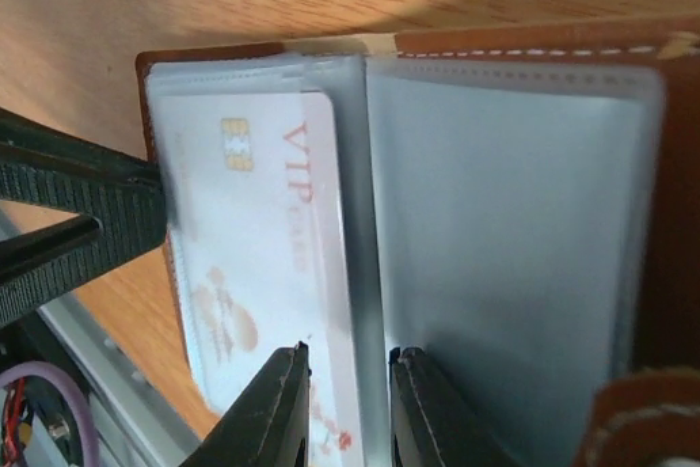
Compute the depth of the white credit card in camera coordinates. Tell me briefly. About 11.0 centimetres.
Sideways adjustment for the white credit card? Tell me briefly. 2.1 centimetres left, roughly.
